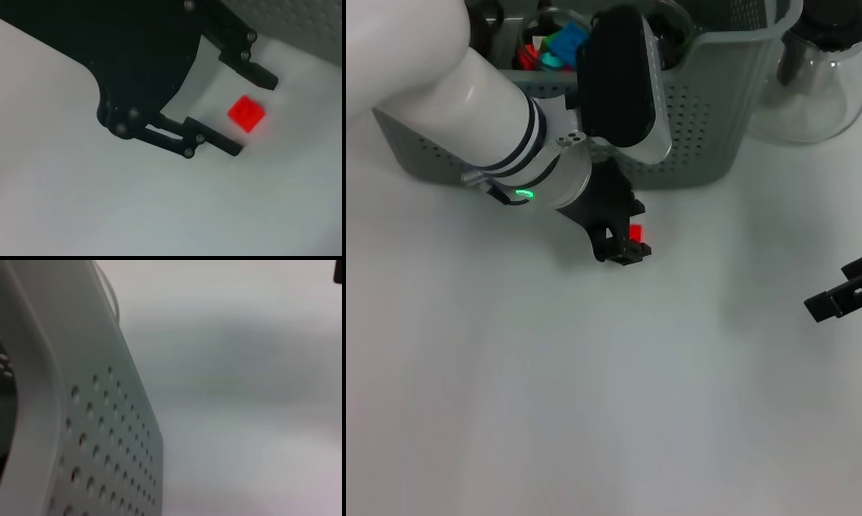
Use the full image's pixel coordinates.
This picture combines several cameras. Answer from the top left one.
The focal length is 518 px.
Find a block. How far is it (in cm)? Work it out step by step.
Pixel: (247, 113)
Edge pixels: (235, 103), (258, 123)
Size in the image = sqrt((258 - 235)^2 + (123 - 103)^2) = 30 px
Actual size: about 1.8 cm
Depth = focal length * actual size / size in the image = 518 * 1.8 / 30 = 31.1 cm
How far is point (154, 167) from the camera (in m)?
0.328
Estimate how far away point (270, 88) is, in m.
0.308
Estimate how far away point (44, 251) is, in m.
0.340
